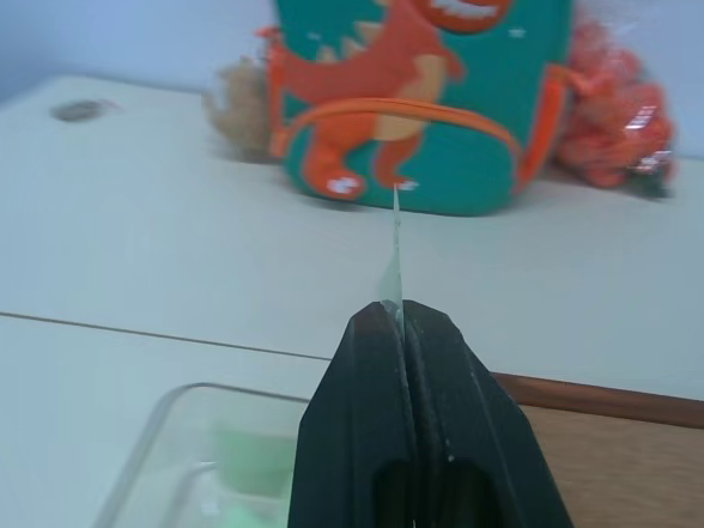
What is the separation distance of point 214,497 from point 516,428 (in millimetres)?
162

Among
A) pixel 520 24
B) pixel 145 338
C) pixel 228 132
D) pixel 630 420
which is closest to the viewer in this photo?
pixel 630 420

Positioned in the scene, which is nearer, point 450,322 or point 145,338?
point 450,322

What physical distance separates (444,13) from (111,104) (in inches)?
15.03

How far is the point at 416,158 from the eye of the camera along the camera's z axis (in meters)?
0.364

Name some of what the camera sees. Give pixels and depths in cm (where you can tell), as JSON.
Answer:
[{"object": "dinosaur backpack", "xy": [419, 98], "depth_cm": 34.4}, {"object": "clear box", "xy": [169, 462]}]

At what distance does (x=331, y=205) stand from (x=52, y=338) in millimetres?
219

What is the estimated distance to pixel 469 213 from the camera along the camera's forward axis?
395mm

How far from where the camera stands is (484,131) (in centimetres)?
35.1

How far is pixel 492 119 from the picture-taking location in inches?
13.86

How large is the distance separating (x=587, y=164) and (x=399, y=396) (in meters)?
0.451

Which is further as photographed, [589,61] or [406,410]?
[589,61]

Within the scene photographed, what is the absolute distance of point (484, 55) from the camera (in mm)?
324

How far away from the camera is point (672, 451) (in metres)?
0.223

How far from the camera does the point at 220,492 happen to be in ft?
0.619

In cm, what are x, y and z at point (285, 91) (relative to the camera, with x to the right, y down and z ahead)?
(-5.0, -12.9, 35.7)

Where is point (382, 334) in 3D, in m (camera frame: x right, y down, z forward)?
(0.005, 0.012, 0.080)

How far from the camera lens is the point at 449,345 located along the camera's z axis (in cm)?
7.6
